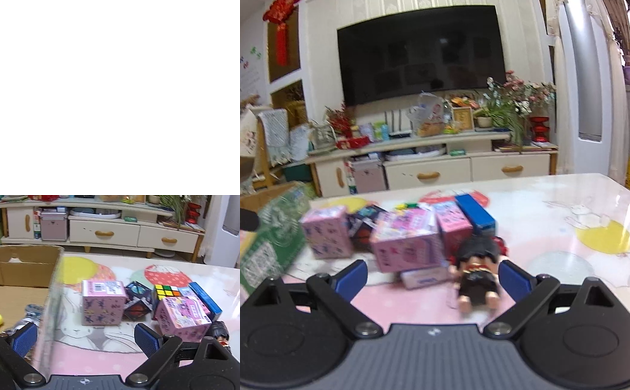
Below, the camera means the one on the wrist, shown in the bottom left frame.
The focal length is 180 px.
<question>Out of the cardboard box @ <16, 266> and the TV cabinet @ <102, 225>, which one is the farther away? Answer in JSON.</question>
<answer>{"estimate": "TV cabinet"}</answer>
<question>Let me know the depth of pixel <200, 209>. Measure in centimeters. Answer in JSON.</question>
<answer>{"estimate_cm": 146.7}</answer>
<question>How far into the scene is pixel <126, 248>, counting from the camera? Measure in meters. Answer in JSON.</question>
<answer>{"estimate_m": 1.409}</answer>
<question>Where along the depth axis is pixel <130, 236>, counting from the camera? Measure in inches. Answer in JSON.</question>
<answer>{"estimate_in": 53.6}</answer>
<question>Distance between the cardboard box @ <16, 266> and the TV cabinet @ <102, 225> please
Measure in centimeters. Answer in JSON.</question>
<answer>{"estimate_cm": 105.0}</answer>
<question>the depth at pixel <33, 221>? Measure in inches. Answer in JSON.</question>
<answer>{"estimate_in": 49.1}</answer>
